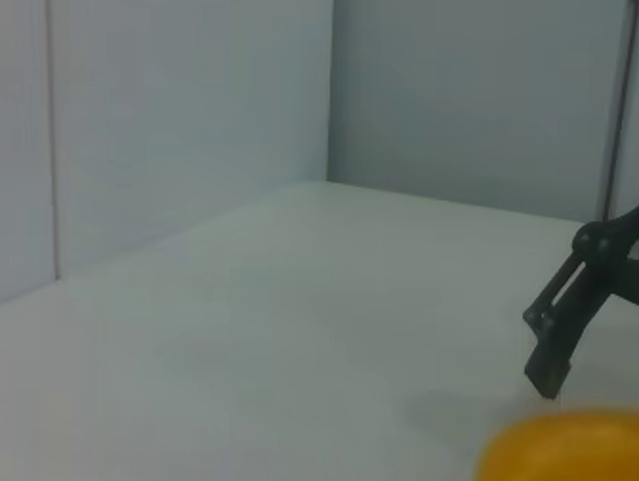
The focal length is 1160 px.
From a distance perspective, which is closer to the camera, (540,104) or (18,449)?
(18,449)

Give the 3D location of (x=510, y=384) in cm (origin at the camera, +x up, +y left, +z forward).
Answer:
(-7.4, -9.7, 59.4)

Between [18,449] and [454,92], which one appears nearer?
[18,449]

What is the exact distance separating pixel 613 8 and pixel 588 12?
19mm

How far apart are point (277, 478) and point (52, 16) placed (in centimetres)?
31.9

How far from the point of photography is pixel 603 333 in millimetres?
671

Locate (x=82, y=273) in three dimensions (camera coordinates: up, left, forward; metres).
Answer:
(-0.021, 0.149, 0.732)

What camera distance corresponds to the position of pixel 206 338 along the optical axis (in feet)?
2.084

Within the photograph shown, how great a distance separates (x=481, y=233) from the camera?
2.822 ft

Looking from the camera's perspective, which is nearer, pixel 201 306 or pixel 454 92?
pixel 201 306

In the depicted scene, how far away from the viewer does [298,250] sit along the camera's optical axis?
2.621 ft

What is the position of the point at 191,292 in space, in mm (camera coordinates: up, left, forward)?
(-32, 78, 706)

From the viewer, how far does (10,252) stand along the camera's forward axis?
0.669m

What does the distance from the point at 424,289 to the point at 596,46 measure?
285 mm

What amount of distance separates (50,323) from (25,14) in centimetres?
17.3

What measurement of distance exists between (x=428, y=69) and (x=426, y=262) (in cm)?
23.6

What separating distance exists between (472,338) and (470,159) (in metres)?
0.340

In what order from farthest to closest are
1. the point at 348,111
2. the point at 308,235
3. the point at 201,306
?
the point at 348,111, the point at 308,235, the point at 201,306

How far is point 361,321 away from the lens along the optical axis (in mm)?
672

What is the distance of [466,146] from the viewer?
3.167ft

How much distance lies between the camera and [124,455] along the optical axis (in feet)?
1.650

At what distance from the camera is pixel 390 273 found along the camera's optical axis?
29.95 inches

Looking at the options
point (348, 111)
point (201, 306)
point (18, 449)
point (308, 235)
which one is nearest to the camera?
point (18, 449)
